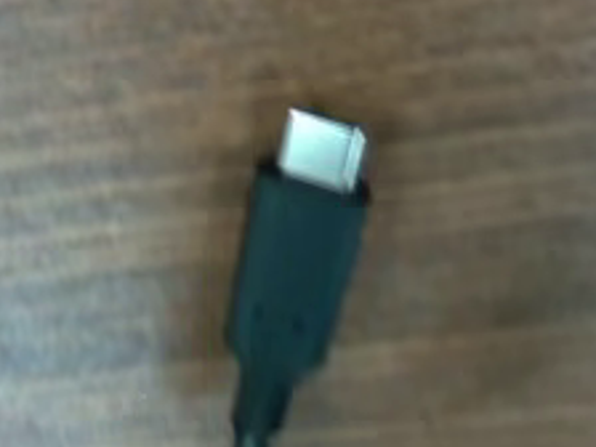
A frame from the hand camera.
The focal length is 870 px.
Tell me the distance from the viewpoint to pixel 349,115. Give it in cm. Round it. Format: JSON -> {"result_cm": 9}
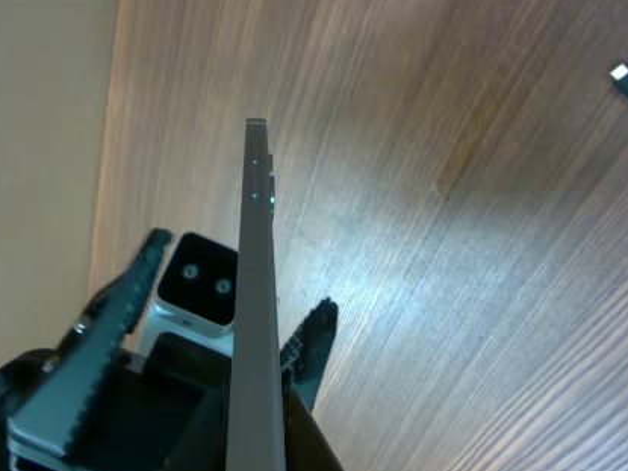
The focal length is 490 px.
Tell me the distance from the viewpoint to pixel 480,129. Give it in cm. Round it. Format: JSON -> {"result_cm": 36}
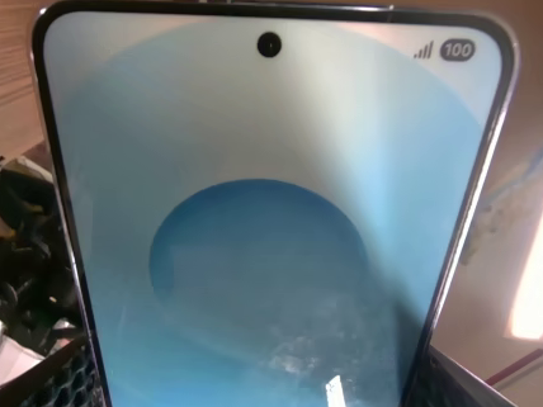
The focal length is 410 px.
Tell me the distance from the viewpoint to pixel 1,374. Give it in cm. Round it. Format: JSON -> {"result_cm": 50}
